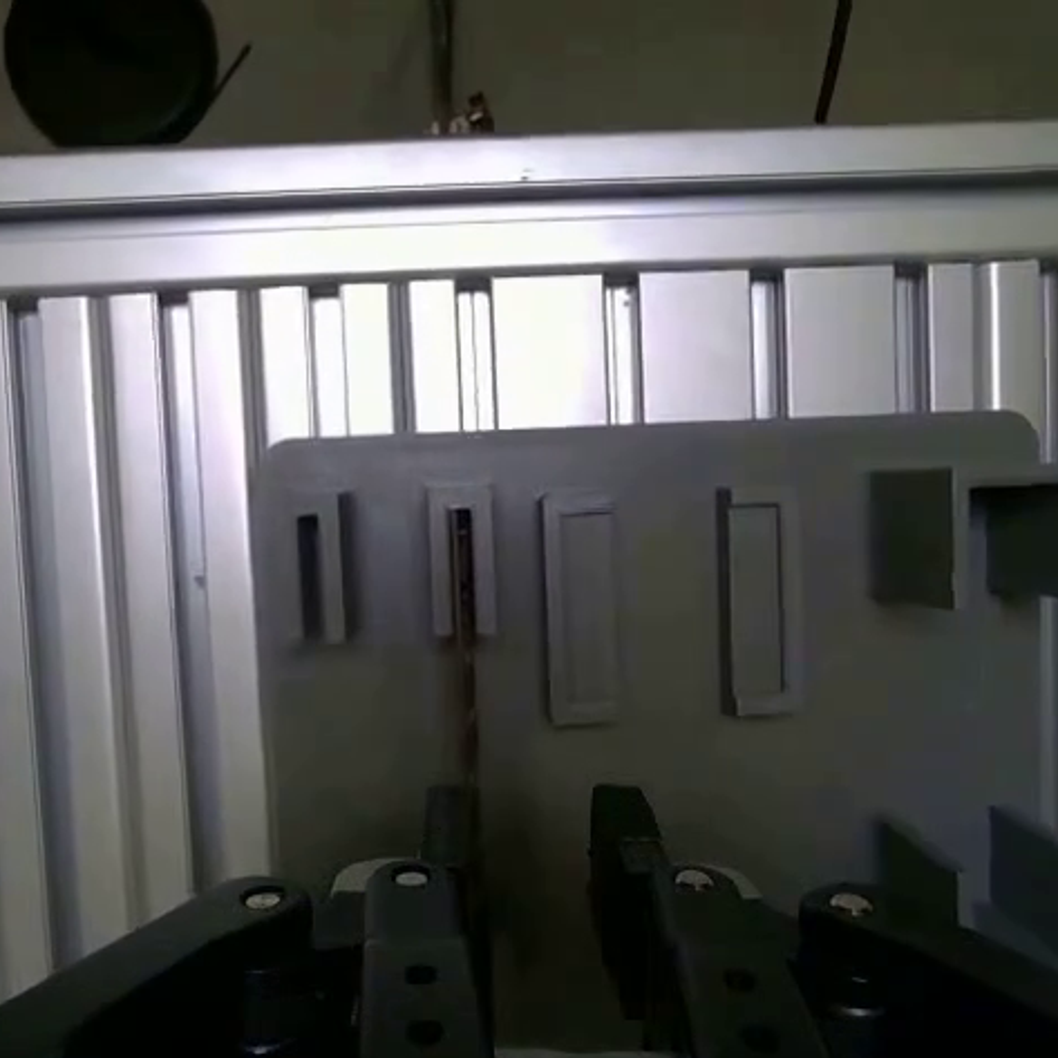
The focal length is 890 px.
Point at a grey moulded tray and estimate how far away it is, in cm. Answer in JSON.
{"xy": [768, 625], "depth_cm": 22.4}
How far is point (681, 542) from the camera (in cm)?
22.9
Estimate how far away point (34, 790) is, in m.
0.237
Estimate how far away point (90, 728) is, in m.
0.236
